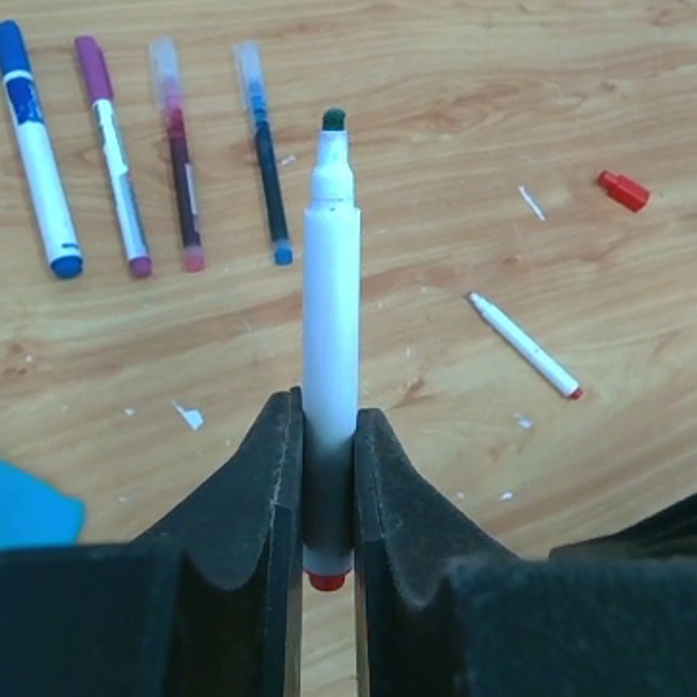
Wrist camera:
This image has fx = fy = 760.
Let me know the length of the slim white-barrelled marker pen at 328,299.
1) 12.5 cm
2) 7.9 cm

2

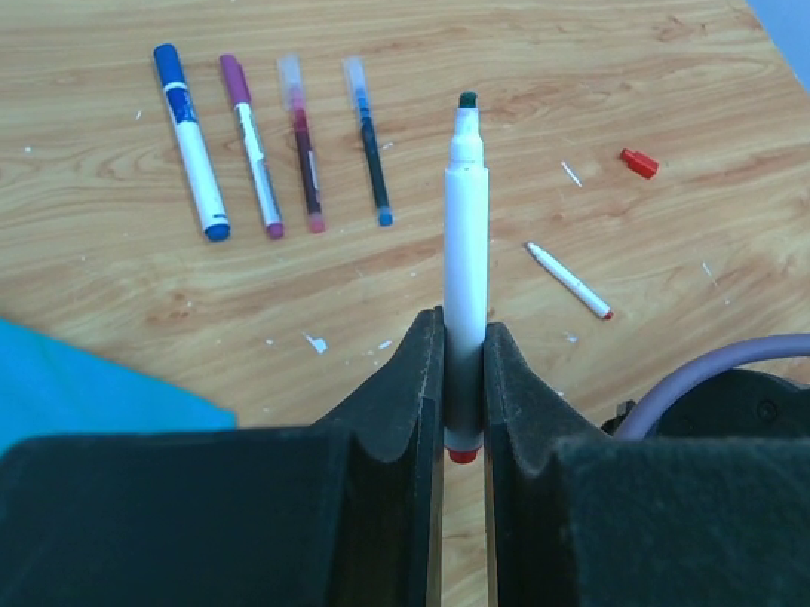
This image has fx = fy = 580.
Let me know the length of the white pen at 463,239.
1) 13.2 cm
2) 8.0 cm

2

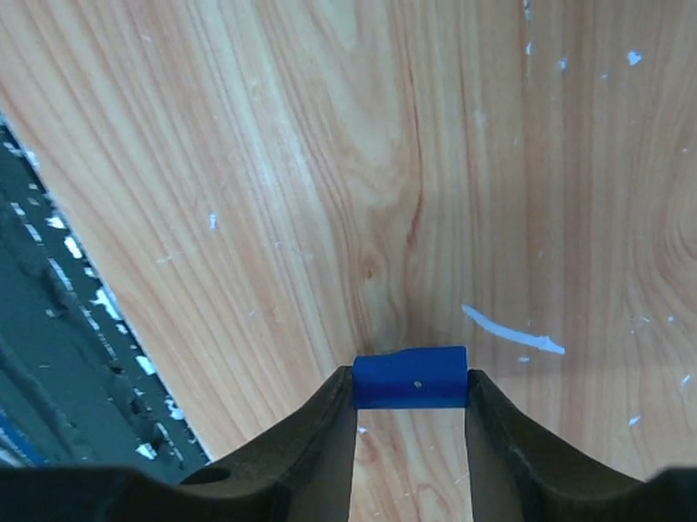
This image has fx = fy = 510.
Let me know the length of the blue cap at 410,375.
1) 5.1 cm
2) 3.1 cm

2

